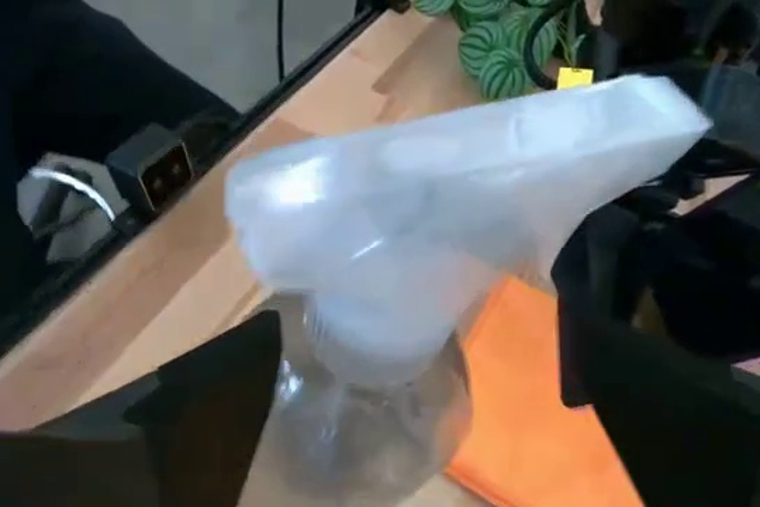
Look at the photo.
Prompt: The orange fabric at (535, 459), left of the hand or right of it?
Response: Right

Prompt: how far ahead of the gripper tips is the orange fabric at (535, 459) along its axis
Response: 13.8 cm

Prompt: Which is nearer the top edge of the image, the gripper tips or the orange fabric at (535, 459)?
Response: The gripper tips

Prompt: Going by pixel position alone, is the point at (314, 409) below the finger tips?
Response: Yes

